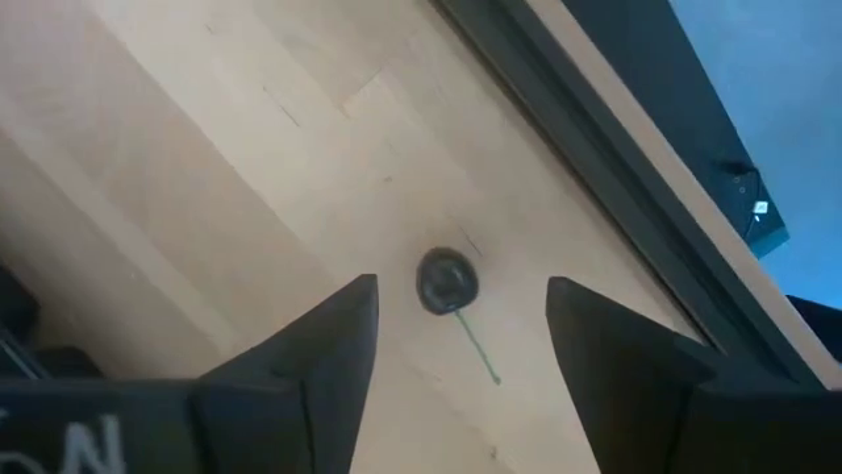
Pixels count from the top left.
### how far is the hand from the dark berry at x=447, y=279 at the finger tips
Use m. Roughly is fine.
The dark berry at x=447, y=279 is 0.05 m away.

